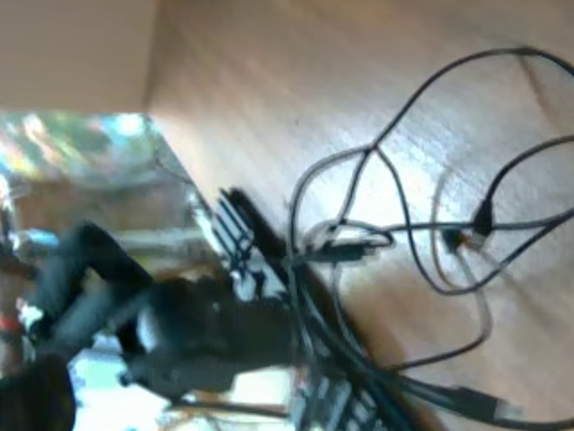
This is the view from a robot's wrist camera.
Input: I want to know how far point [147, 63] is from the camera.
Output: 913 mm
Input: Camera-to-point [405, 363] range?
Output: 452 mm
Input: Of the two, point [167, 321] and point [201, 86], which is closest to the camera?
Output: Point [167, 321]
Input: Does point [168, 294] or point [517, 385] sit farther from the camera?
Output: Point [168, 294]
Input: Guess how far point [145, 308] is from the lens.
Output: 466 mm
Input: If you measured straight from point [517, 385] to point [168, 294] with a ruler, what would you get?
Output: 264 mm
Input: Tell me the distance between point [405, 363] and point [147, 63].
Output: 656 mm
